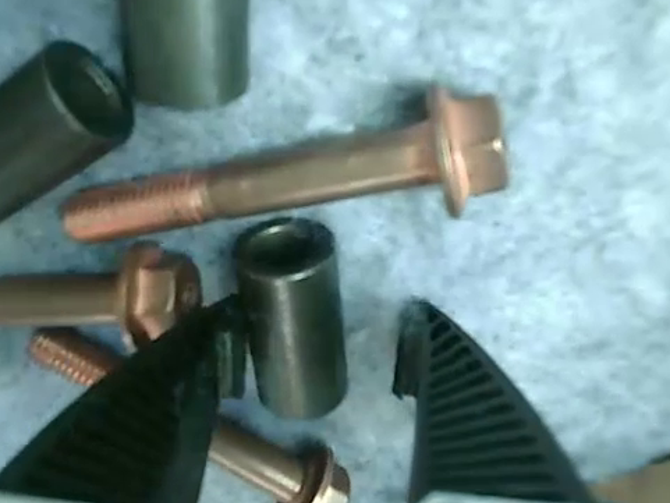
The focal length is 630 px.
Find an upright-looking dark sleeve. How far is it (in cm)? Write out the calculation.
Location: (291, 314)
Edge pixels: (248, 322), (342, 314)
Apparent size = √((342 − 248)² + (322 − 314)²) = 94 px
Real size ≈ 1.6 cm
Depth = focal length × real size / apparent size = 630 × 1.6 / 94 = 10.7 cm
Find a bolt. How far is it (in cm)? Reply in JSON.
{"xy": [289, 173], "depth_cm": 9.8}
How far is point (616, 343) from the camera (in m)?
0.119
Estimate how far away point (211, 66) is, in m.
0.084
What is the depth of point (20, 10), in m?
0.097
